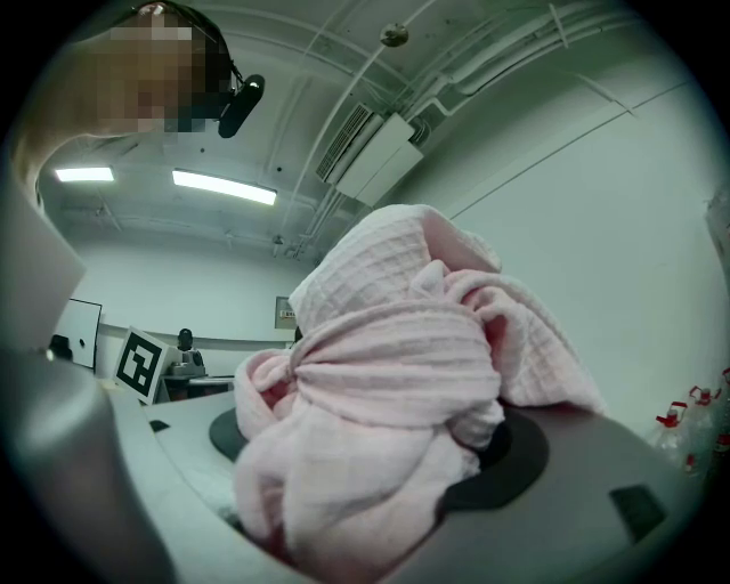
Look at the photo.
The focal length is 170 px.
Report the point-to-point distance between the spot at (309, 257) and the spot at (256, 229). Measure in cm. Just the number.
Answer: 113
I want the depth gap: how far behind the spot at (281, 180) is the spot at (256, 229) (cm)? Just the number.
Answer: 48
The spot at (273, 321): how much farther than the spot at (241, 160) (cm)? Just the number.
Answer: 106
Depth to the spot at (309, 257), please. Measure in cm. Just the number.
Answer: 330
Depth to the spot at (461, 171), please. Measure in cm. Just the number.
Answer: 130
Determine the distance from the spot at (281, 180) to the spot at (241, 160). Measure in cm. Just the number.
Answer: 61
